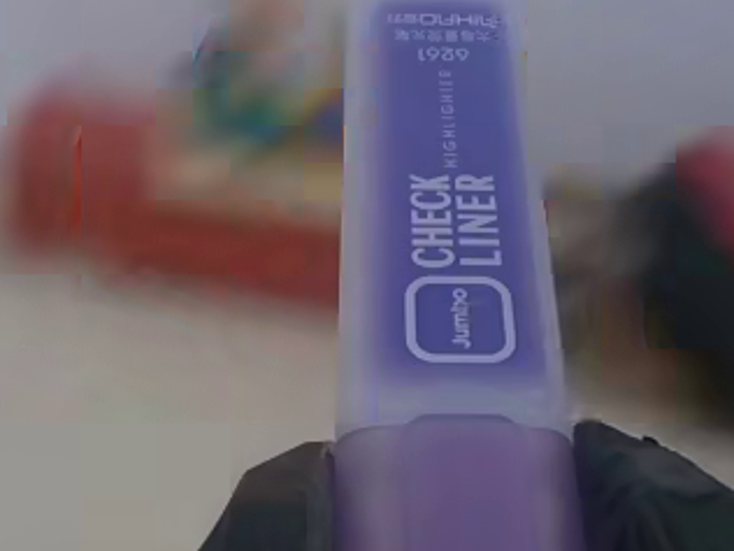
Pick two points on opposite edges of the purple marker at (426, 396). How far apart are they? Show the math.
Physical size ≈ 2.4 cm
Opposite edges: (342, 396), (565, 396)
Size in pixels = 565 − 342 = 223 px
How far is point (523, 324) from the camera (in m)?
0.103
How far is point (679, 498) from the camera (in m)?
0.077
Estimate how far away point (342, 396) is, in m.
0.101
